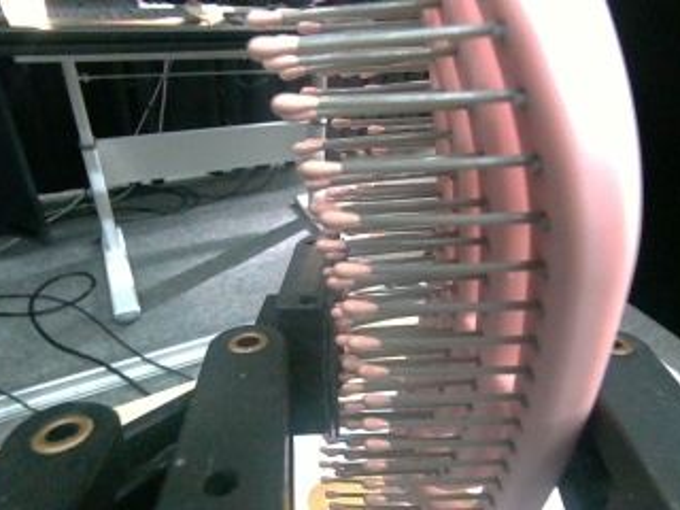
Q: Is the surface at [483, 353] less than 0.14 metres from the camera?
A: Yes
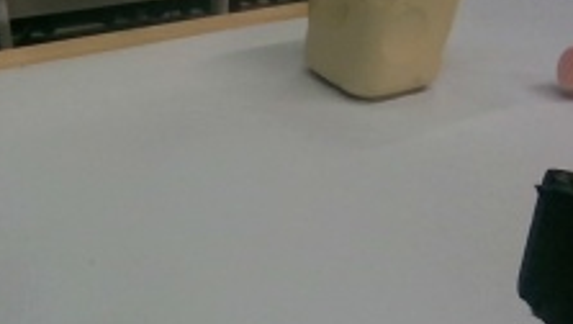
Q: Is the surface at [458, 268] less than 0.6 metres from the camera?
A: Yes
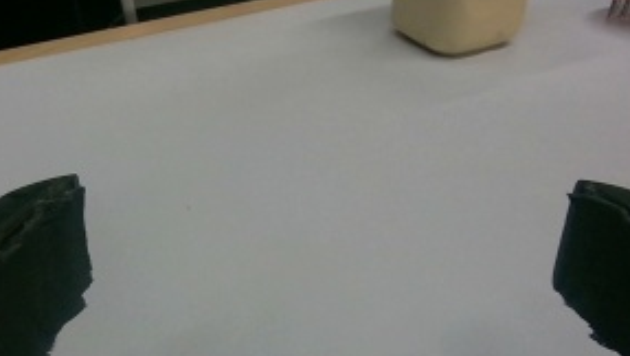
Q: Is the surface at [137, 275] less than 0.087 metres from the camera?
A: No
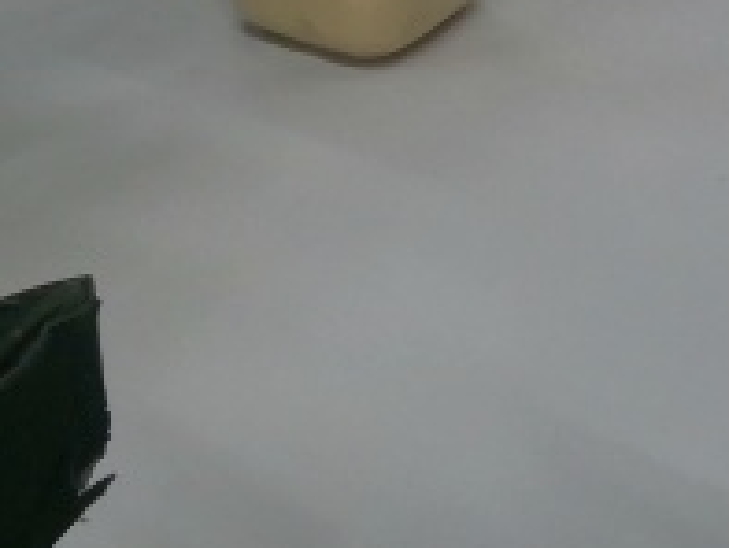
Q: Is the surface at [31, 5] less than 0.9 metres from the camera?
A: Yes
